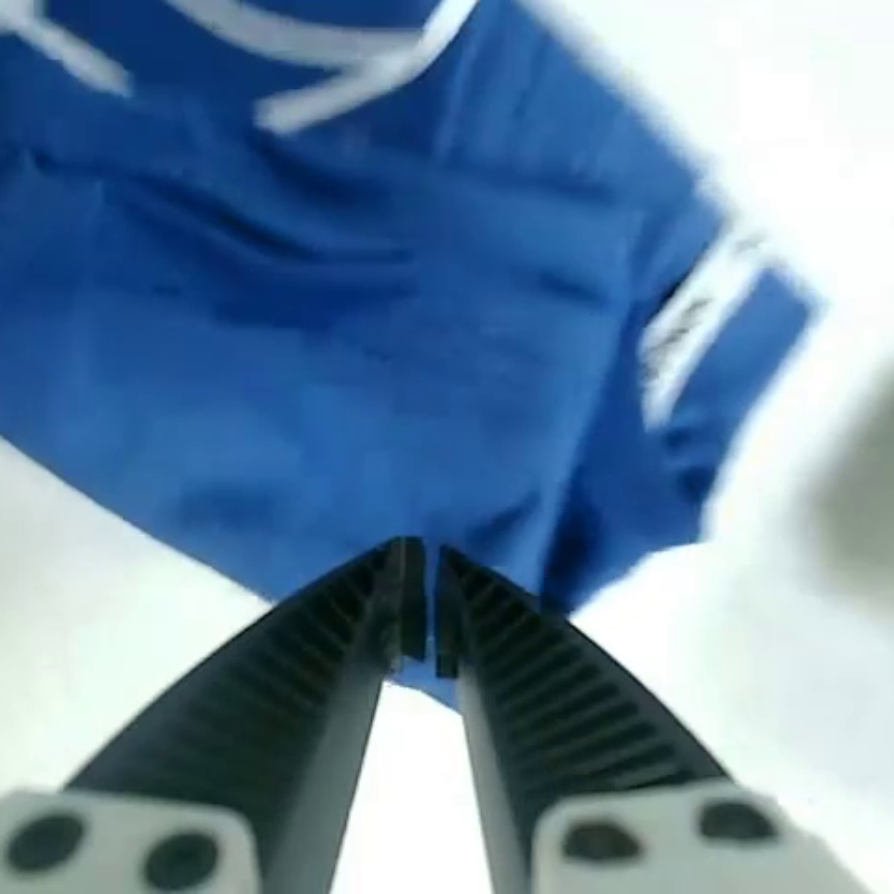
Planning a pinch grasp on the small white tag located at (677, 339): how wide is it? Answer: Approximately 1.3cm.
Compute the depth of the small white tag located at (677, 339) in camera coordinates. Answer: Roughly 17.1cm.
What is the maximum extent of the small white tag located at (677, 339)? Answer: I'd say 3.9cm.
